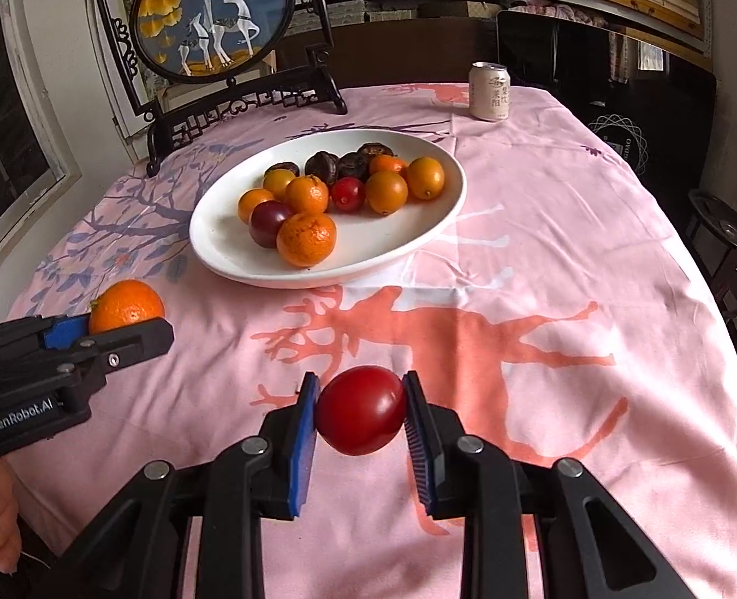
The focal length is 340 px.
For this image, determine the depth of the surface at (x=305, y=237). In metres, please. 0.230 metres
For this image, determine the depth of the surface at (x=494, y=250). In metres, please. 0.248 metres
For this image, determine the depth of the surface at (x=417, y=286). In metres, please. 0.233 metres
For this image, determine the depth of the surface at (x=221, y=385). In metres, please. 0.200 metres
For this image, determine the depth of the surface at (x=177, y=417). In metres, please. 0.185 metres
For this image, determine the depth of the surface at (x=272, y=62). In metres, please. 1.046 metres
